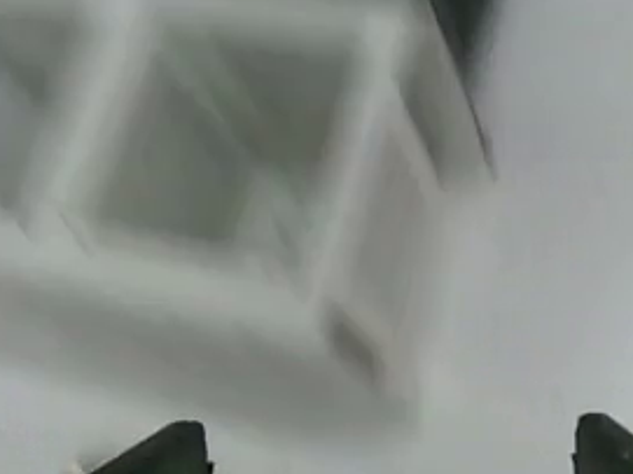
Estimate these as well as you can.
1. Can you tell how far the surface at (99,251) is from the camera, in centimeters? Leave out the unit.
29.7
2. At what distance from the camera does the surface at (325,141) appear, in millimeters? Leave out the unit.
325
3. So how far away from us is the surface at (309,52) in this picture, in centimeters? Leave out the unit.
29.9
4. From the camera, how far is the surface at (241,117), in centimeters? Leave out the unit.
32.9
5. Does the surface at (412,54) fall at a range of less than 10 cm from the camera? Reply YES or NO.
NO.
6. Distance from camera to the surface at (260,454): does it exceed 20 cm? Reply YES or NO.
YES.
